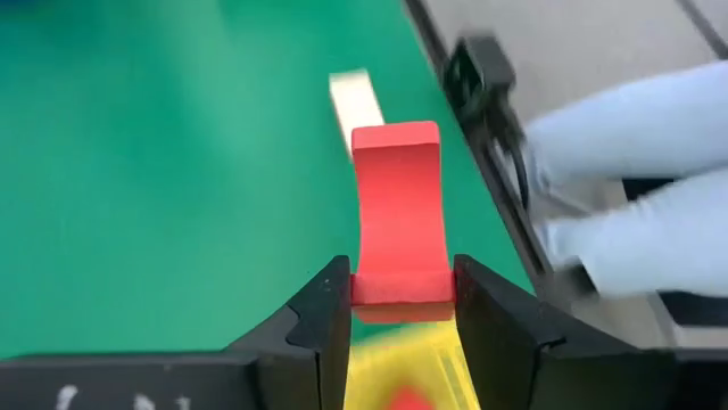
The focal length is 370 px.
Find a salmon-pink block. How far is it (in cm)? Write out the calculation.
Pixel: (403, 286)
Edges: (361, 222), (443, 222)
Size in the image = 443 - 361 = 82 px
Real size: about 2.6 cm
Depth = focal length * real size / size in the image = 370 * 2.6 / 82 = 11.7 cm
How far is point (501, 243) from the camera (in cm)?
25.7
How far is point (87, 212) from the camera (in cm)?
24.2
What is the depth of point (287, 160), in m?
0.268
